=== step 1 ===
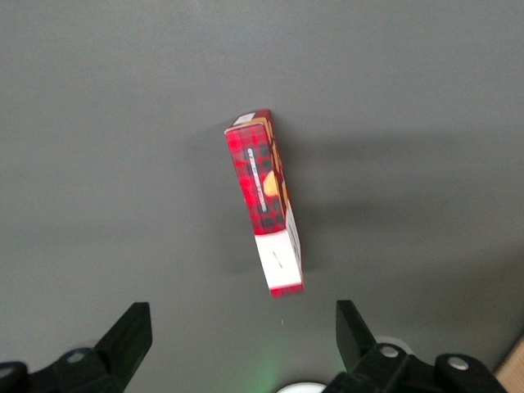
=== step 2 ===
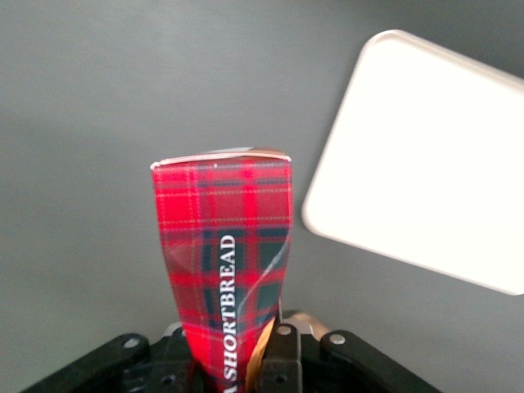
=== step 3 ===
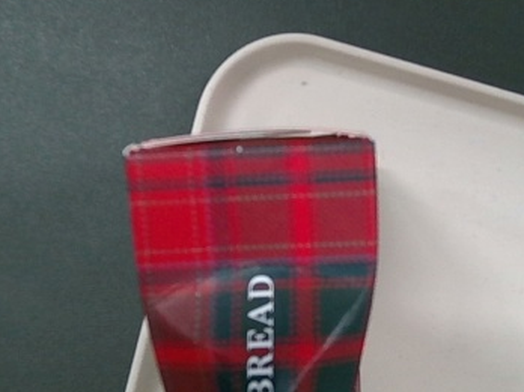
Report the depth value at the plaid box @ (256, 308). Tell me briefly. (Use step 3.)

Roughly 0.093m from the viewpoint.

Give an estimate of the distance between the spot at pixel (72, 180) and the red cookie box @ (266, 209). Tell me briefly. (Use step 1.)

I get 0.301m.

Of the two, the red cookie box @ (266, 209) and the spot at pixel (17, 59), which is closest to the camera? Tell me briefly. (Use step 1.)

The red cookie box @ (266, 209) is closest.

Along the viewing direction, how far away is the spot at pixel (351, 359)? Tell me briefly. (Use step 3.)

Looks like 0.096m.

